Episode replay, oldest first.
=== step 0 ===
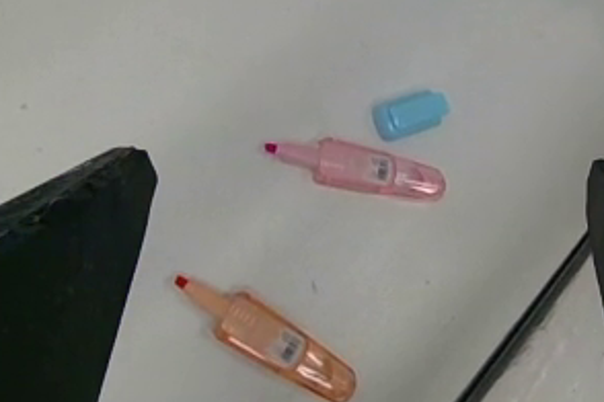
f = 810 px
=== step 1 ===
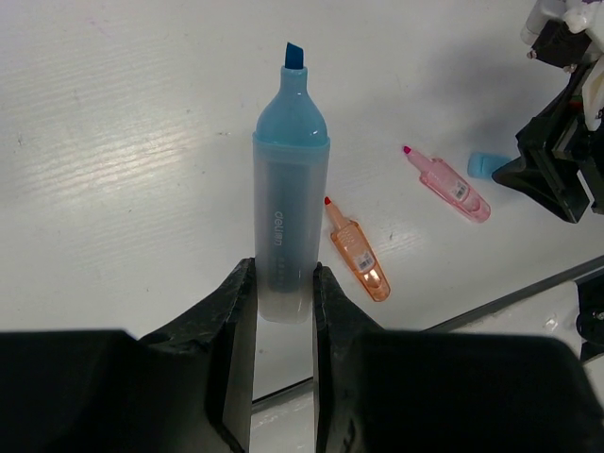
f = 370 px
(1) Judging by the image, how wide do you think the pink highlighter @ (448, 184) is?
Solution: The real width of the pink highlighter @ (448, 184) is roughly 1.1 inches.
